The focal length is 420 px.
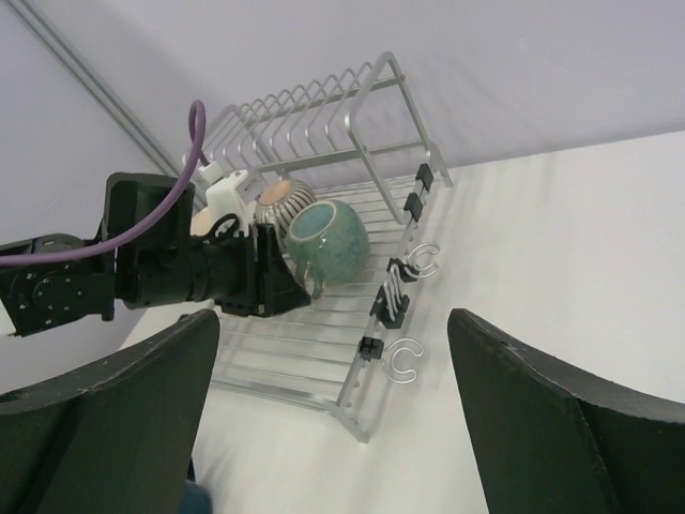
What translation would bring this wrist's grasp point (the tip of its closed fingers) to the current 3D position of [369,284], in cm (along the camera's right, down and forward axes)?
(4.3, 1.4, 45.7)

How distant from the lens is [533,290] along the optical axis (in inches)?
18.77

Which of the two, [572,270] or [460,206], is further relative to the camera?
[460,206]

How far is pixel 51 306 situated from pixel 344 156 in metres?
0.316

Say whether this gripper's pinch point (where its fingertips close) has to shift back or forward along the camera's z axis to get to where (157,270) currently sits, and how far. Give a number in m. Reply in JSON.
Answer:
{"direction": "forward", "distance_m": 0.206}

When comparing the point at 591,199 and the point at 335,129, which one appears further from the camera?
the point at 335,129

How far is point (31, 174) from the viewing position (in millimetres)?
753

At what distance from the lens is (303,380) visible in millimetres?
545

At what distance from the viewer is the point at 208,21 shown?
65.5cm

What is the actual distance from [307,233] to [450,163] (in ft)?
1.014

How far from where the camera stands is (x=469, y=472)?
0.382 meters

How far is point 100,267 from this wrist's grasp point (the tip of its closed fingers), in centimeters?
25.3

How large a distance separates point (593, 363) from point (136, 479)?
41.9 centimetres

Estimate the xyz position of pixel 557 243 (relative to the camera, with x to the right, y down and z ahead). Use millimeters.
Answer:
(260, -21, 505)

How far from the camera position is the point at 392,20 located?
1.832ft

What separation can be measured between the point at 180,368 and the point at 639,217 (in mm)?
533

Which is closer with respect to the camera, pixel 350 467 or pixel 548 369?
pixel 548 369

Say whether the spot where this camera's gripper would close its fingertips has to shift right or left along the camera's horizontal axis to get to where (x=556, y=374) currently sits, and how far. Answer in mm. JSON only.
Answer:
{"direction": "right", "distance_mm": 49}

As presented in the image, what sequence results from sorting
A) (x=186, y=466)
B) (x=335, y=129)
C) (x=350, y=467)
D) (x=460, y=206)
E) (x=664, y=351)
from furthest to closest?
(x=335, y=129)
(x=460, y=206)
(x=350, y=467)
(x=664, y=351)
(x=186, y=466)

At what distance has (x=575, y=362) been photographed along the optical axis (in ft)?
1.320

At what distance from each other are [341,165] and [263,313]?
40.9 centimetres

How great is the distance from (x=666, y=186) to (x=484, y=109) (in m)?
0.252

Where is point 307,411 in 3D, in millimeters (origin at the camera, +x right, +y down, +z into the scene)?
(-42, 184, 511)

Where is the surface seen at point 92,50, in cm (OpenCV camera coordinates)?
(-47.5, -39.8, 78.8)

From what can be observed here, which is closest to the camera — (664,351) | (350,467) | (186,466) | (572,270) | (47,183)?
(186,466)

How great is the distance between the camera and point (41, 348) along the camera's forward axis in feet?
2.467

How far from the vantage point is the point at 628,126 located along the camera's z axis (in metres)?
0.559
